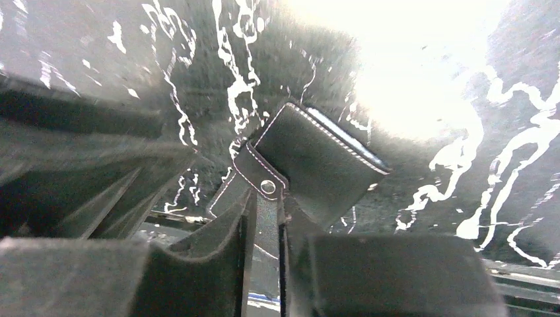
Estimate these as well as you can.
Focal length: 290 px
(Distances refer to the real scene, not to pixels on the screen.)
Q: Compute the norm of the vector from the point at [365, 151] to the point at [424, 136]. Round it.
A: About 4 centimetres apart.
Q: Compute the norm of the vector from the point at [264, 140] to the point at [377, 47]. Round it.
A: About 8 centimetres apart.
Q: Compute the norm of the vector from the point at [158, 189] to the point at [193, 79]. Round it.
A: About 8 centimetres apart.
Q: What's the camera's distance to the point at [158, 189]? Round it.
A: Close to 14 centimetres.
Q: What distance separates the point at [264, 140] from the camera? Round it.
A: Around 18 centimetres.
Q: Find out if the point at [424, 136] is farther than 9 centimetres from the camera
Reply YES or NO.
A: YES
